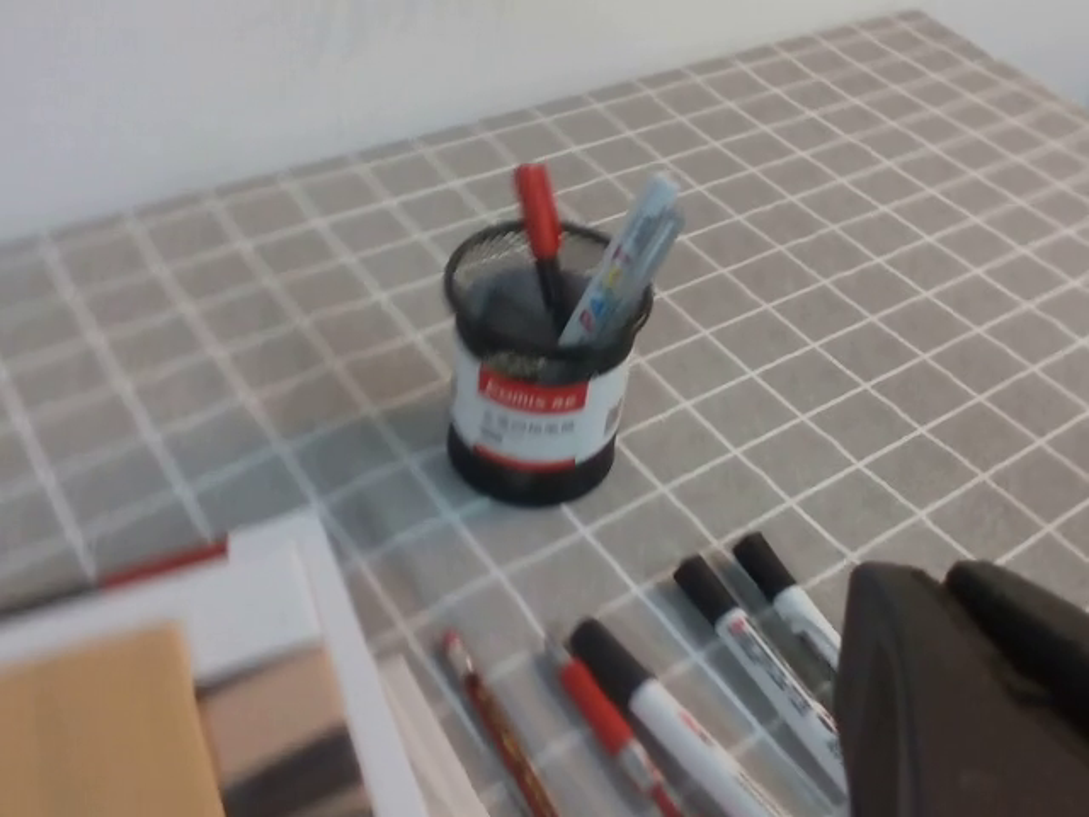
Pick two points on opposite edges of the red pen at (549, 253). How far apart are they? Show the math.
Physical size ≈ 7.1 cm
Opposite edges: (528, 164), (566, 323)
Size in the image = √((566 − 528)² + (323 − 164)²) = 163 px
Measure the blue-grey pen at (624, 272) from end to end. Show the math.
Physical size ≈ 7.6 cm
Opposite edges: (584, 345), (675, 183)
Size in the image = √((675 − 584)² + (345 − 183)²) = 186 px
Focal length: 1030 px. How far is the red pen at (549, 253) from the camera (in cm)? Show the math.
Depth = focal length × physical size / size in the image = 1030 × 7.1 / 163 = 44.9 cm
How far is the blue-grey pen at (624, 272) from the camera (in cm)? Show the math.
Depth = focal length × physical size / size in the image = 1030 × 7.6 / 186 = 42.1 cm
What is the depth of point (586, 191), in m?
0.68
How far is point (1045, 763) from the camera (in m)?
0.08
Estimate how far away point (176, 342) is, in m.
0.54
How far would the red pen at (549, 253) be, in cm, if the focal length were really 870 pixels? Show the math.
Depth = focal length × physical size / size in the image = 870 × 7.1 / 163 = 37.9 cm
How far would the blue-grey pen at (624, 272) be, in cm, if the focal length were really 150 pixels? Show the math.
Depth = focal length × physical size / size in the image = 150 × 7.6 / 186 = 6.1 cm
